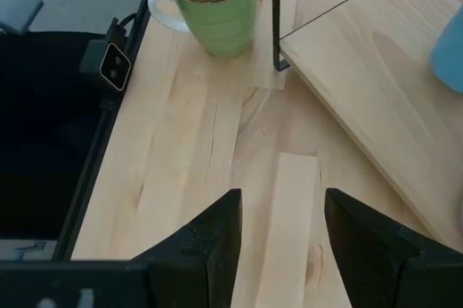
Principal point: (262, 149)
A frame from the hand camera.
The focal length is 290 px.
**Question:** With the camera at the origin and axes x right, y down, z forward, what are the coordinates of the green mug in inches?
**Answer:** (-1.6, -5.3, 10.8)

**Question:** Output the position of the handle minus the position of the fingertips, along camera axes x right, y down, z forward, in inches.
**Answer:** (-4.7, -6.6, 8.6)

